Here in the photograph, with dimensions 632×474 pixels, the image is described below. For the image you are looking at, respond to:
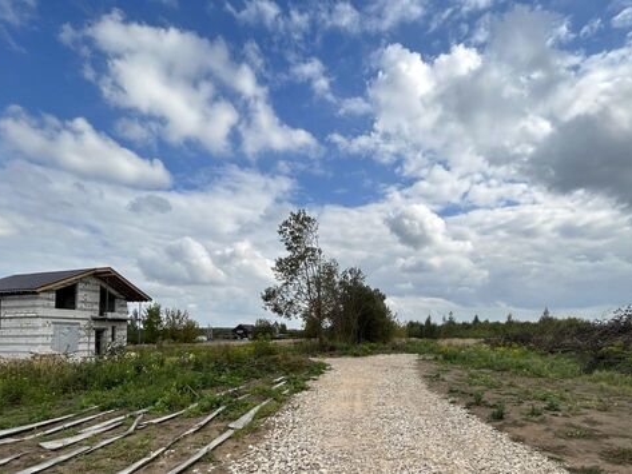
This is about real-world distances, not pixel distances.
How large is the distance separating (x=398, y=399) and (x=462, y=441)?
4.26 m

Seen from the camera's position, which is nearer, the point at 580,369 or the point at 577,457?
the point at 577,457

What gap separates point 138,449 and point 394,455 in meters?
3.49

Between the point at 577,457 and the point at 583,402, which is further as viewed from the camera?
the point at 583,402

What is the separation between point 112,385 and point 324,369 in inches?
293

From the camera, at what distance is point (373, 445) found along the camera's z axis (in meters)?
8.51

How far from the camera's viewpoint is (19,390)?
1250 centimetres

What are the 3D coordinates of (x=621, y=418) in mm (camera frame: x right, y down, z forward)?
(5463, 3248, 10311)

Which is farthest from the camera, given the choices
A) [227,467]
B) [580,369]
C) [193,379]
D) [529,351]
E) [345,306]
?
[345,306]

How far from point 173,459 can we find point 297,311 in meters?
23.8

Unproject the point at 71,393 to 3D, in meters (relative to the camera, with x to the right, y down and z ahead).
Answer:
(-5.65, 3.62, 13.41)

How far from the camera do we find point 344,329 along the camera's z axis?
105 feet

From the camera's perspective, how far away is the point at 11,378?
532 inches

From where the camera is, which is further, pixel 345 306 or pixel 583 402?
pixel 345 306

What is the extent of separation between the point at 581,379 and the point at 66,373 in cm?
1425

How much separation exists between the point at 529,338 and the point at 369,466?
87.6 ft

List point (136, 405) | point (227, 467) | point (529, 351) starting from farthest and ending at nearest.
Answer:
point (529, 351) → point (136, 405) → point (227, 467)

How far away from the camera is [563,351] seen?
25.9 meters

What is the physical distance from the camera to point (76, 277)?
78.7 feet

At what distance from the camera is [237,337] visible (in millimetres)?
60827

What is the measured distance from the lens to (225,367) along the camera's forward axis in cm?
1733

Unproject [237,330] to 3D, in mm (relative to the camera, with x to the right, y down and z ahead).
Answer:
(-8889, 10575, 65425)

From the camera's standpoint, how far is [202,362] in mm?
17582
